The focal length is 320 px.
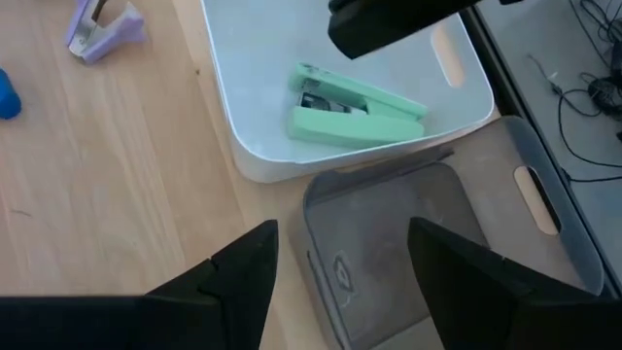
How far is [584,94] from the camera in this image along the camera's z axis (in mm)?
1856

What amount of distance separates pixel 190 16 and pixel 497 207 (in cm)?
31.7

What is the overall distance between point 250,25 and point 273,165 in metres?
0.168

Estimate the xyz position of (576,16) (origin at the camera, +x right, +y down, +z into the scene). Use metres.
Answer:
(1.746, -1.062, 2.065)

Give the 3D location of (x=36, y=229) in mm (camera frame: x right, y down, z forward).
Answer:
(-176, 34, 198)

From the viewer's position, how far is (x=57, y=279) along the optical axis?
0.638 ft

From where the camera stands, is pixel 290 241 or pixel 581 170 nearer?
pixel 290 241

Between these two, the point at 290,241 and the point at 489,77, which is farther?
the point at 489,77

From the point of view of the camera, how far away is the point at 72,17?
24.2cm

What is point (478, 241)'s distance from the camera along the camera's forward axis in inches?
11.43

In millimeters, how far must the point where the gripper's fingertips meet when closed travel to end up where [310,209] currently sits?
145

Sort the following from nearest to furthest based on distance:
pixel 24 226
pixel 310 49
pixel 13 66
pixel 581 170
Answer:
pixel 24 226, pixel 13 66, pixel 310 49, pixel 581 170

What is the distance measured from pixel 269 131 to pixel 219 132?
0.131 ft

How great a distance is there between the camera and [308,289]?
236 millimetres

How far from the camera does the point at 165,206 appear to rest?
0.224m

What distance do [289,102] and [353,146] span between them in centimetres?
6.7

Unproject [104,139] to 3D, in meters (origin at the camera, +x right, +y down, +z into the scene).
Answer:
(-0.149, -0.027, 0.224)

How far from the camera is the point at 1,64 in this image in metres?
0.219

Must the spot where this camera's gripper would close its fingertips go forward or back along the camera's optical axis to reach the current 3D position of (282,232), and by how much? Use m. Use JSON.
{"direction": "forward", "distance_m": 0.133}

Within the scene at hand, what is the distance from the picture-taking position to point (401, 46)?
29.9 centimetres

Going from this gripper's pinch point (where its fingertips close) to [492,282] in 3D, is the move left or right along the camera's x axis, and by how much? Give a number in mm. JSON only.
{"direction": "right", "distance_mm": 26}

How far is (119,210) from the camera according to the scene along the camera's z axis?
21.5 centimetres

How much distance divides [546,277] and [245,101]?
237mm

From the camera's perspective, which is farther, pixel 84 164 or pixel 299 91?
pixel 299 91

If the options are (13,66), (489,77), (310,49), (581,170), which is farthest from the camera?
(581,170)

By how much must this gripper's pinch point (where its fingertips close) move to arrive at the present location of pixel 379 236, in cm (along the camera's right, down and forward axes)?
(4.5, 3.2, 15.5)

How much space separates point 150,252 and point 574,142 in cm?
216.9
